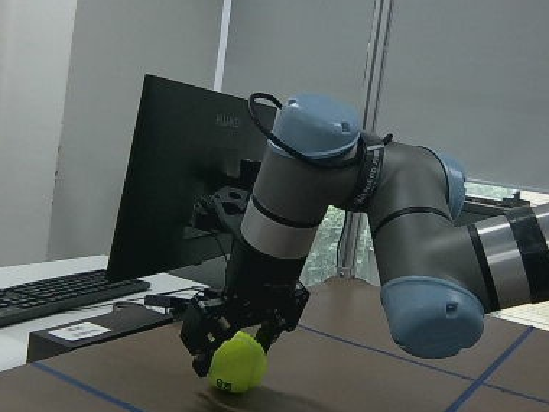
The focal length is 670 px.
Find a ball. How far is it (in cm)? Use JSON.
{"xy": [240, 362], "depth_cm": 71.8}
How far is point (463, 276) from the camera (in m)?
0.53
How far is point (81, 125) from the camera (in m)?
2.25
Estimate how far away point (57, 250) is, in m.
2.24
